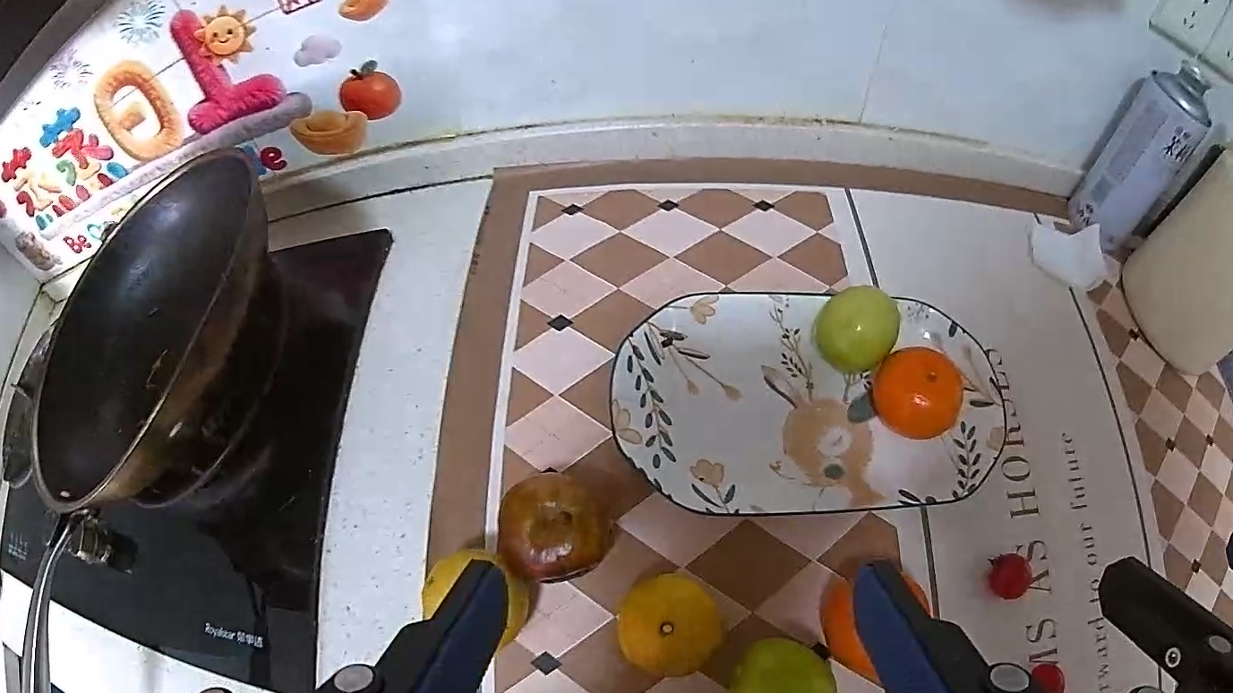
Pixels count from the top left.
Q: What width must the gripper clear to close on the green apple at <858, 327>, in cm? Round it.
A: 5
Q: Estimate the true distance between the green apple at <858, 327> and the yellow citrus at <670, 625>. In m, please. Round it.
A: 0.22
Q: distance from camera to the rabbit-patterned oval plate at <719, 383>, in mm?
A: 379
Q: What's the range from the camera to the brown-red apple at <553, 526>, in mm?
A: 289
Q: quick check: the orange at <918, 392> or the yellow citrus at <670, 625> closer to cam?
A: yellow citrus
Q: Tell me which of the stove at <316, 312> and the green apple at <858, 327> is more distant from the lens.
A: stove
